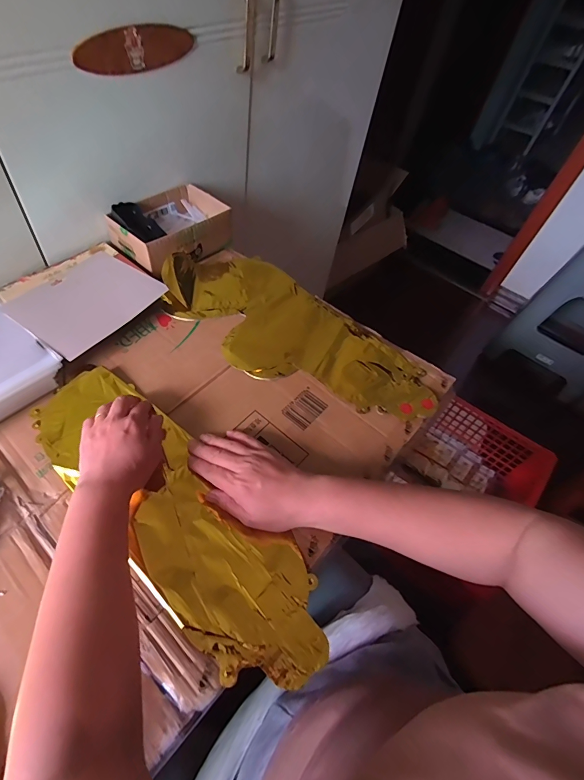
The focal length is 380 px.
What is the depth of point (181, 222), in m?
0.65
